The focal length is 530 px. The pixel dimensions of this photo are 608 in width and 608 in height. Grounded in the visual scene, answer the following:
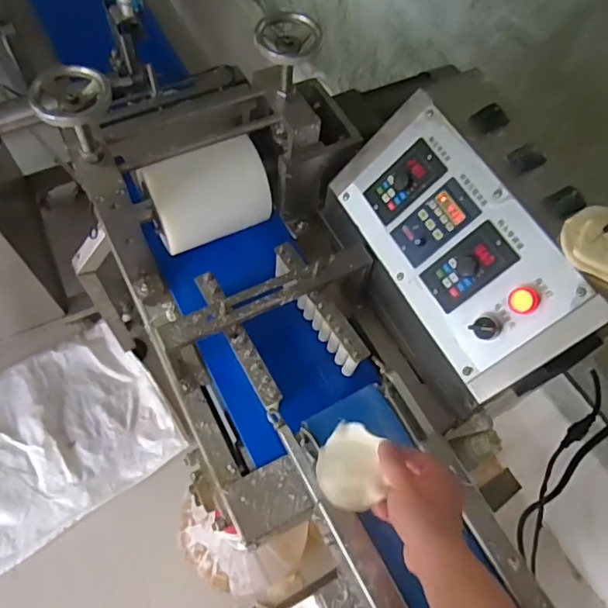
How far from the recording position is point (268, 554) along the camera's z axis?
0.971 m

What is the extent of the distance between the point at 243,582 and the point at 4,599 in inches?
27.50

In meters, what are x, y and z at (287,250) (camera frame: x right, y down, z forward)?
(-0.022, -0.073, 0.718)

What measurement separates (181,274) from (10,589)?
3.368ft

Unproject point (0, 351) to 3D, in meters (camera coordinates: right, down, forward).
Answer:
(-0.822, 0.129, 1.441)

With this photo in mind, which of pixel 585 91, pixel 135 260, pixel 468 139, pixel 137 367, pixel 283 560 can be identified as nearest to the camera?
pixel 468 139

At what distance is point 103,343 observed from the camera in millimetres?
1539

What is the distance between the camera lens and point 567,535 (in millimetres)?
1277

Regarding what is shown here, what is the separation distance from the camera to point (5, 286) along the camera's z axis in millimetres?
1271

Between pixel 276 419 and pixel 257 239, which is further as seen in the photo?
pixel 257 239

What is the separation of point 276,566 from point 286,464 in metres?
0.441

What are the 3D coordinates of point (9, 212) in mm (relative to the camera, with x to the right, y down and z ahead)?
(-774, -240, 1399)

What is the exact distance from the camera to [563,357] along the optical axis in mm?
562

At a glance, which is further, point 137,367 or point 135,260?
point 137,367

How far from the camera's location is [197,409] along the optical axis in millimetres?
680

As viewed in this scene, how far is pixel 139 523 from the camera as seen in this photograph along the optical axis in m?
1.358

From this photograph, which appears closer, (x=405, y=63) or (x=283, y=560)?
(x=283, y=560)

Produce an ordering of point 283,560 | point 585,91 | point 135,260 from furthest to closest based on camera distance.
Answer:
1. point 283,560
2. point 585,91
3. point 135,260

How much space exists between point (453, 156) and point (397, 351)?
0.274 m

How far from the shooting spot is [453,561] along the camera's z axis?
0.446m

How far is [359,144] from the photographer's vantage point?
0.711 m

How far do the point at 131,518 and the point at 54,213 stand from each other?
93.8 cm

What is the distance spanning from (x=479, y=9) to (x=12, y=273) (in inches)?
43.51
